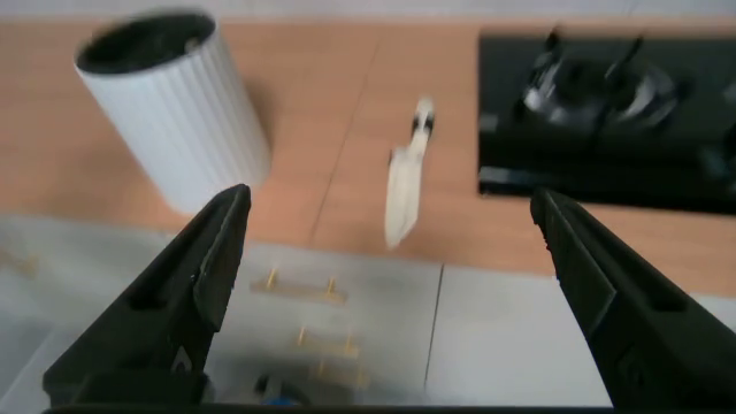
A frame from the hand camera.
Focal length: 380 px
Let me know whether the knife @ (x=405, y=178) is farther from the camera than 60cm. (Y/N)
N
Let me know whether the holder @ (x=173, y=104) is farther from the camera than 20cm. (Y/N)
Y
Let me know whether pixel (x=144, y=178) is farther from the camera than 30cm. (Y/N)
Y
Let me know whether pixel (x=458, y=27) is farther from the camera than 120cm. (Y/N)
N
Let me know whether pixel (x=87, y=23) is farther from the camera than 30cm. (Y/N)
Y
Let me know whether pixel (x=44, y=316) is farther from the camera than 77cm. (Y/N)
Y
